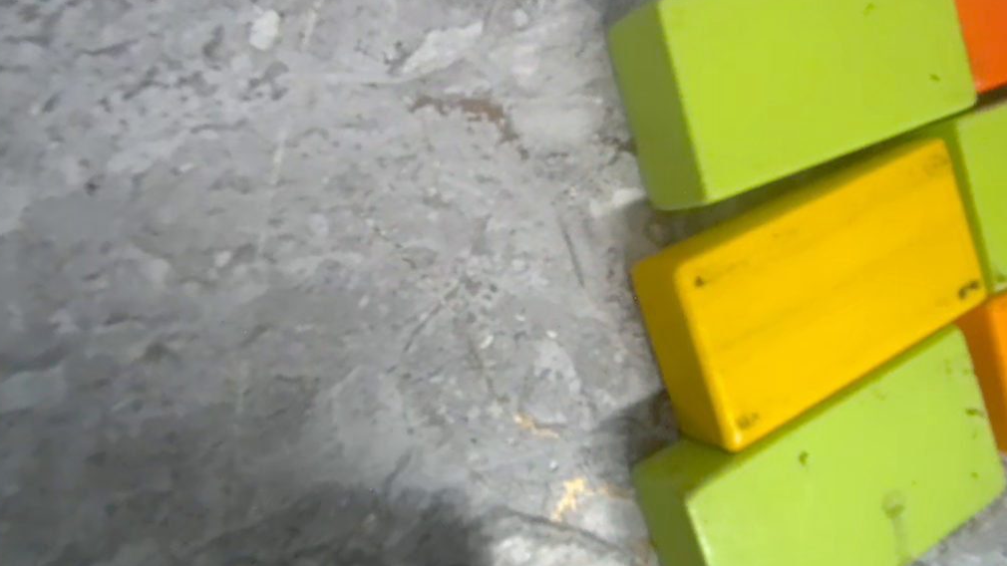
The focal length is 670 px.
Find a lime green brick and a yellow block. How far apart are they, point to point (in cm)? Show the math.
Lime green brick: pixel (783, 527), depth ≈ 9.8 cm
Yellow block: pixel (796, 295), depth ≈ 10.2 cm
Gap in the image plane ≈ 3.2 cm
Depth gap = 10.2 − 9.8 = 0.4 cm
Straight-line distance = √(gap in the image plane² + depth gap²) = √(3.2² + 0.4²) = 3.2 cm
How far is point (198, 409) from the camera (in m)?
0.087
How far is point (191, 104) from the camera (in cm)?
8.8
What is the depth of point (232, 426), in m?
0.089
